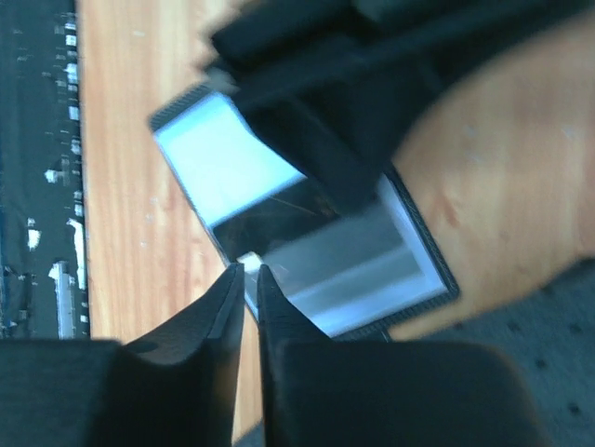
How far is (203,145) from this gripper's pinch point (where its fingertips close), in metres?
0.092

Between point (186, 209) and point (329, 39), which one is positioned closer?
point (329, 39)

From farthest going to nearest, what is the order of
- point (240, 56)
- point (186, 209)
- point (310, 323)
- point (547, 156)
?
point (186, 209) → point (547, 156) → point (240, 56) → point (310, 323)

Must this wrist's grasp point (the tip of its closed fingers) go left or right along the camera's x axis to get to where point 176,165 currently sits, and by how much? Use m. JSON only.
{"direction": "left", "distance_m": 0.049}

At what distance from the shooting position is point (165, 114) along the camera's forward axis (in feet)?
0.706

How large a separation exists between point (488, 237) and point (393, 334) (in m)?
0.067

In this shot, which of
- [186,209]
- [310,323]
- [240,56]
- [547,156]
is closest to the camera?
[310,323]

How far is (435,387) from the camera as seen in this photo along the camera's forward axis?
0.032 meters

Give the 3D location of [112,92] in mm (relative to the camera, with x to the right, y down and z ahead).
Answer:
(-106, -75, 220)

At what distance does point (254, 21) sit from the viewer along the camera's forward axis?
0.354 ft

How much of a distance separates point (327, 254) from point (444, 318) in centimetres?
6.7

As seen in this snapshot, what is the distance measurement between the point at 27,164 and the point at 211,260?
0.135 m

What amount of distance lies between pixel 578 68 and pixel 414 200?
0.087 meters

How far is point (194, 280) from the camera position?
22.8cm

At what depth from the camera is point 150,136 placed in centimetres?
22.0

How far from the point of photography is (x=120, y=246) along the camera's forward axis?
0.767 feet

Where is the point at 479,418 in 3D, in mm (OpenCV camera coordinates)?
(13, 15, 31)

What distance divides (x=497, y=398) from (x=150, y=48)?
231 mm

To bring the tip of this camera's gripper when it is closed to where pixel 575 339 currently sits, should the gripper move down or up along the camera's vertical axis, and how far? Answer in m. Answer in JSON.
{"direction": "down", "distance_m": 0.031}

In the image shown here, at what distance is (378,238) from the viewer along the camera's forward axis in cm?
19.8

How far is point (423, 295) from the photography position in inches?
7.82

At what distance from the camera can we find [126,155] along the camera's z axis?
224 millimetres

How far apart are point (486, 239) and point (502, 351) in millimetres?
52

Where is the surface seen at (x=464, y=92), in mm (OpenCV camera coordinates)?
(76, -60, 190)

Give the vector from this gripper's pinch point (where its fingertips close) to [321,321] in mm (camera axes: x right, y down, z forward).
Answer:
(30, 32, 60)

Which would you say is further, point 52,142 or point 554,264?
point 52,142

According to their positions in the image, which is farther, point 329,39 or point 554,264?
point 554,264
